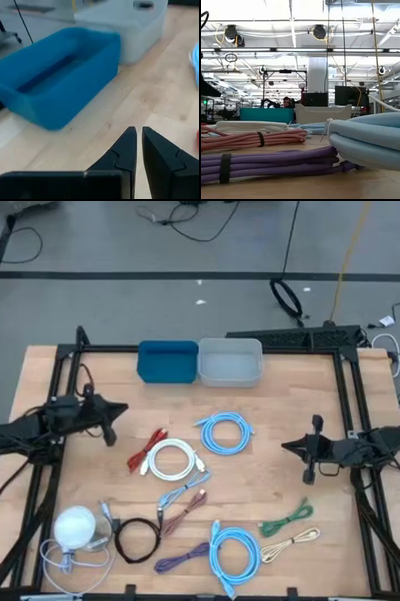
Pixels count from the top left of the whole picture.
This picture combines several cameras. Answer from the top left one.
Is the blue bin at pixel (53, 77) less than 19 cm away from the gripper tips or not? no
